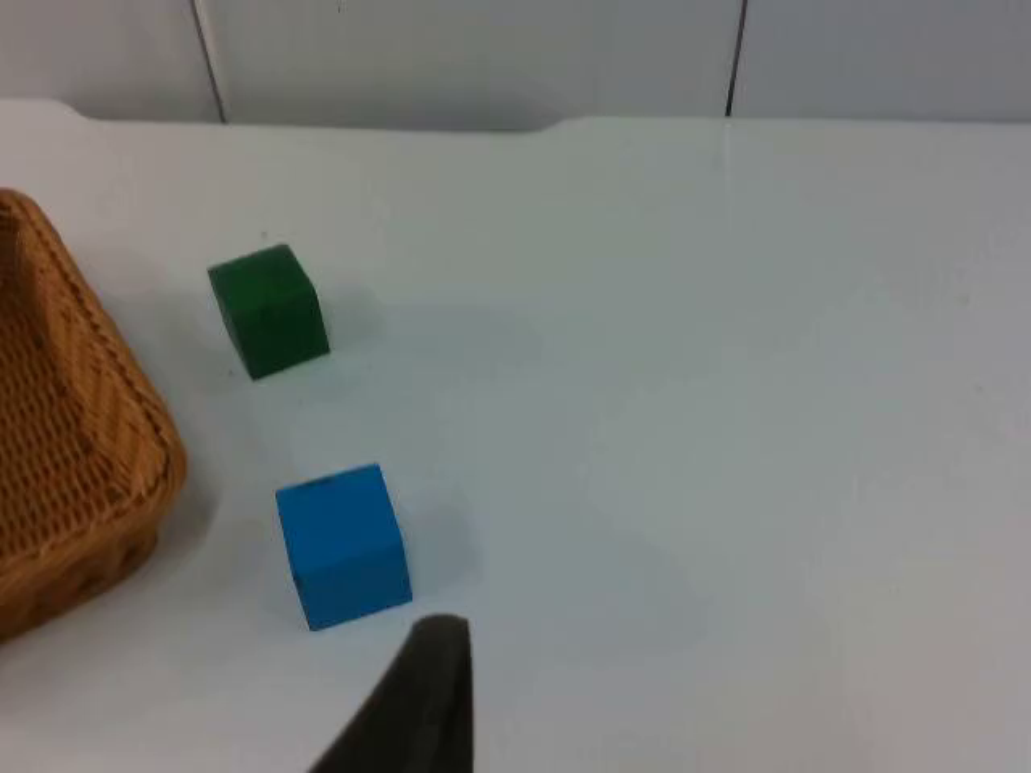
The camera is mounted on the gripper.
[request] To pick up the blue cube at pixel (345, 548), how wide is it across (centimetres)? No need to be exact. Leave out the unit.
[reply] 5
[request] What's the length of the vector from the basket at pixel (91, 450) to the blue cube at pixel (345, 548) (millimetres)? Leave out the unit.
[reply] 183
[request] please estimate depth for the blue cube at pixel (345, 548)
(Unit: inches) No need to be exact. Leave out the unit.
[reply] 17
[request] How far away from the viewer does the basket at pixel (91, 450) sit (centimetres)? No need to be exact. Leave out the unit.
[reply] 53
